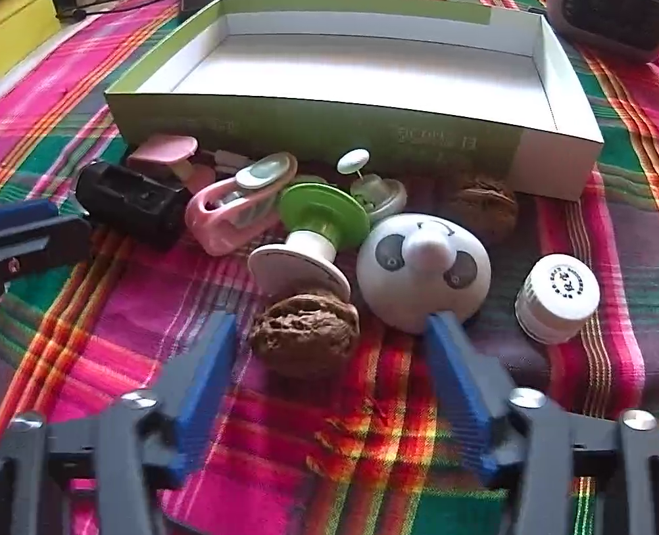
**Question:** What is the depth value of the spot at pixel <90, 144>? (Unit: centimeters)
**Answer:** approx. 21.0 centimeters

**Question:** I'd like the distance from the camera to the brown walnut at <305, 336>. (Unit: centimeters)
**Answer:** approx. 10.6 centimeters

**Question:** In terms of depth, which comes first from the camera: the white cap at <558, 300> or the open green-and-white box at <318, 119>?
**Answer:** the white cap

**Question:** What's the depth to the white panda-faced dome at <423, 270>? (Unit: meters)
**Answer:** approx. 0.125 meters

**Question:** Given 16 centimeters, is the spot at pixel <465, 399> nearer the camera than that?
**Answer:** yes

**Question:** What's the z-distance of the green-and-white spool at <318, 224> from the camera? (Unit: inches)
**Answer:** approx. 5.3 inches

